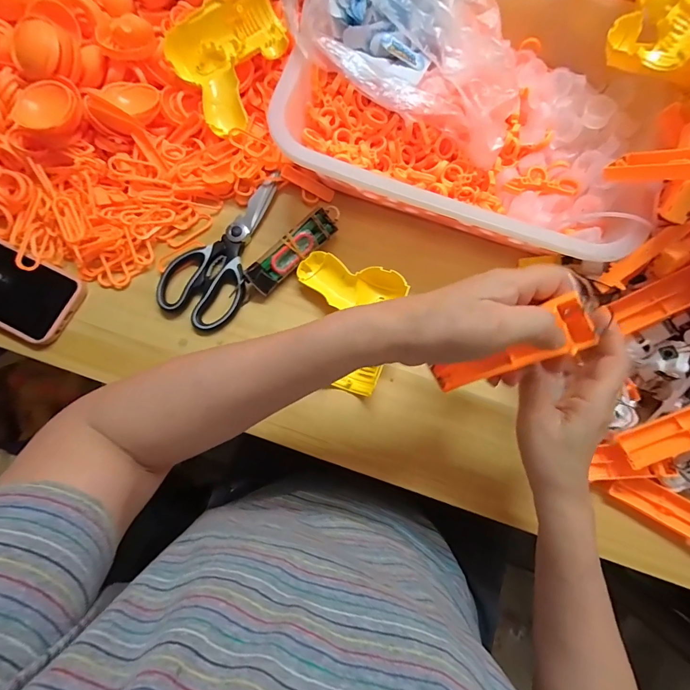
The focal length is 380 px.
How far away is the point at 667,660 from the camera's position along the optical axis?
37.55 inches

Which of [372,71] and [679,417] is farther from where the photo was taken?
[372,71]

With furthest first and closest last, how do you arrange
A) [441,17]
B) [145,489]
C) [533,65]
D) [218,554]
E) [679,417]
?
1. [533,65]
2. [441,17]
3. [679,417]
4. [145,489]
5. [218,554]

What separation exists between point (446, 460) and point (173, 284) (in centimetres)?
34.6

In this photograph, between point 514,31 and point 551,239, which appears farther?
point 514,31

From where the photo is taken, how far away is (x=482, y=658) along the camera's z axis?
26.1 cm

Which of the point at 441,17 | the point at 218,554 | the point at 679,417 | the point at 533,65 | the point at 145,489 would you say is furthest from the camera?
the point at 533,65

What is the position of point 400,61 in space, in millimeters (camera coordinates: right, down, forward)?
(60, -301, 393)

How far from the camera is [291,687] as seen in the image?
20.6 centimetres

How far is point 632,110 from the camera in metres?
0.402

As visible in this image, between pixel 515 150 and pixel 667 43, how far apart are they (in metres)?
0.146

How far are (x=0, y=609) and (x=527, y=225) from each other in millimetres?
448

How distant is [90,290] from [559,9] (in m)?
0.602

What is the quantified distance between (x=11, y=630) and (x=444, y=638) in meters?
0.230

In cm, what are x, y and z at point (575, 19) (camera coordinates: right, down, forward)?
(25.7, -36.2, 39.9)

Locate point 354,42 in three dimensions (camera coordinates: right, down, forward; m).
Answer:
(0.011, -0.315, 0.388)

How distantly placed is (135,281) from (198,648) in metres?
0.365

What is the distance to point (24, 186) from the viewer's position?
0.431 m

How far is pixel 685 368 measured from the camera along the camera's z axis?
324 mm

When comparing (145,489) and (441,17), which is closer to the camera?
(145,489)

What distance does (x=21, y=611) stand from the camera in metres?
0.183

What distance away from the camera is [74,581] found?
0.206 m

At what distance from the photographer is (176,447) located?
0.869 ft
